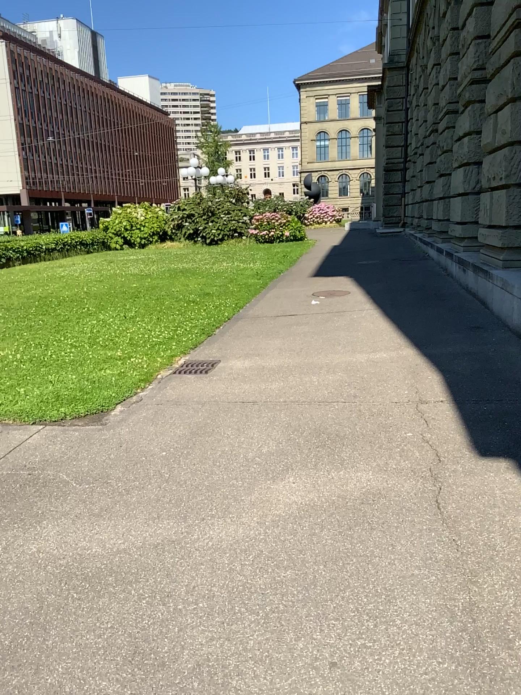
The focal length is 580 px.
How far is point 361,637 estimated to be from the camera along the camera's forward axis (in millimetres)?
2012

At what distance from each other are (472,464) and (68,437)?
2703 millimetres

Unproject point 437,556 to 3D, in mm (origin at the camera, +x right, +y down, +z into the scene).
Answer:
(750, 914, 2436)

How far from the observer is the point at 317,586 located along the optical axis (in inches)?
90.4

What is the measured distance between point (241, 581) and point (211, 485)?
2.96ft

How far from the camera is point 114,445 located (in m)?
3.89

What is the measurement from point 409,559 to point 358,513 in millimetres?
435

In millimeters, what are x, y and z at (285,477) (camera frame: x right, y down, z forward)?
(145, 782, 3271)

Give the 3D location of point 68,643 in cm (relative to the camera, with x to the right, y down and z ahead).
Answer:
(-69, 110, 209)

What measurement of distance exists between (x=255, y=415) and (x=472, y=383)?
5.84 feet

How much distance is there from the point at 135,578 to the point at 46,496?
1.04 m

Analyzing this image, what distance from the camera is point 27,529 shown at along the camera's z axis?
2.87 metres

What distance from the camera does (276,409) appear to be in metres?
4.34

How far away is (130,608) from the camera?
7.37 ft

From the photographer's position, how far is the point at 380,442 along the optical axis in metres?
3.66

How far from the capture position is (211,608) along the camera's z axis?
2.21 meters

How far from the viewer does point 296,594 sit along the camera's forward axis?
7.40 ft

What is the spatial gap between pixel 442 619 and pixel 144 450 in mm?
2229
